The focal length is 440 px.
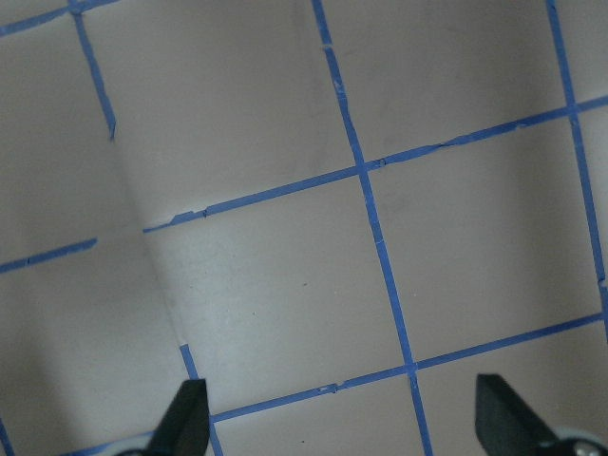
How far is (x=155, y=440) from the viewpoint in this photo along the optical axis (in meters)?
0.11

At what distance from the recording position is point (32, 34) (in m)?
0.46

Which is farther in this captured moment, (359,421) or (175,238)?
(359,421)

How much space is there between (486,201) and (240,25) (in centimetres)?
32.7

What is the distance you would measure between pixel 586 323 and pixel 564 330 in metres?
0.03

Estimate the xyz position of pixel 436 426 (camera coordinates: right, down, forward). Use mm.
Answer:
(157, 238, 530)

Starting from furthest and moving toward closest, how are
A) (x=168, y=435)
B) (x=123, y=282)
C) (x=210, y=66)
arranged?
(x=123, y=282), (x=210, y=66), (x=168, y=435)

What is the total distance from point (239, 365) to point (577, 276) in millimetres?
402

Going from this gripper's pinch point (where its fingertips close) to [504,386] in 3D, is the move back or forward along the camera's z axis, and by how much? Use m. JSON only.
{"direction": "back", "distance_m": 0.027}

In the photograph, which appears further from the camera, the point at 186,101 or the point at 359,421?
the point at 359,421

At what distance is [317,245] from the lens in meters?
0.50

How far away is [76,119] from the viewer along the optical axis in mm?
471

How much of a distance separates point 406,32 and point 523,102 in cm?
14.8

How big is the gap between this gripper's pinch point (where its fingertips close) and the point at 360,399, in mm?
395

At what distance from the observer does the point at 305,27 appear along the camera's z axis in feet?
1.52

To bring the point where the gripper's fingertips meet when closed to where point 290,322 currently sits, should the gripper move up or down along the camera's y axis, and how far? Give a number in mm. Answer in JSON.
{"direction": "down", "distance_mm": 51}

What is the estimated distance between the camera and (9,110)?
468mm

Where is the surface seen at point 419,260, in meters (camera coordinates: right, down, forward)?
(0.128, 0.037, 0.501)

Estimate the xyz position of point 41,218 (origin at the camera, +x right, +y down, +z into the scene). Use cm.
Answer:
(-29.1, -1.0, 48.5)

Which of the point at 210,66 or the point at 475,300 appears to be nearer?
the point at 210,66

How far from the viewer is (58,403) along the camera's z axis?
51.6cm

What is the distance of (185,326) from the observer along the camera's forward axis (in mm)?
506

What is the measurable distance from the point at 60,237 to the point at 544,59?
0.56 meters

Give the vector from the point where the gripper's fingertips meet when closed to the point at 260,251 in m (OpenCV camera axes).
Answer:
(-0.062, -0.032, 0.335)

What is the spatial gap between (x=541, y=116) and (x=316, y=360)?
1.213 ft

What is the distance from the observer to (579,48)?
1.546 feet

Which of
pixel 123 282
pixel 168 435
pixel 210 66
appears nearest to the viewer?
pixel 168 435
